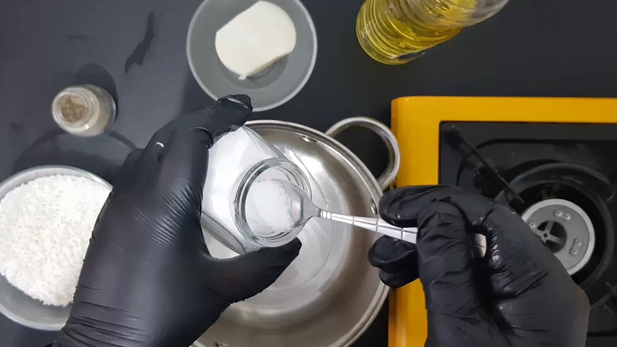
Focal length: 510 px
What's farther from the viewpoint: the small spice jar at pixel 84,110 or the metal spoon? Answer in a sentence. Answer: The small spice jar lies farther out.
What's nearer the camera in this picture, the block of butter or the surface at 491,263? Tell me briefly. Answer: Looks like the surface at 491,263.
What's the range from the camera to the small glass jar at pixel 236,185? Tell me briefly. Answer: Roughly 38.7 centimeters.
